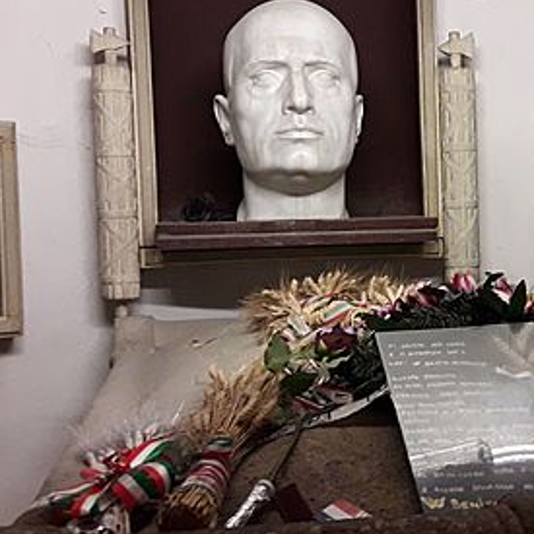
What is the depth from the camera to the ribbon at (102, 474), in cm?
109.0
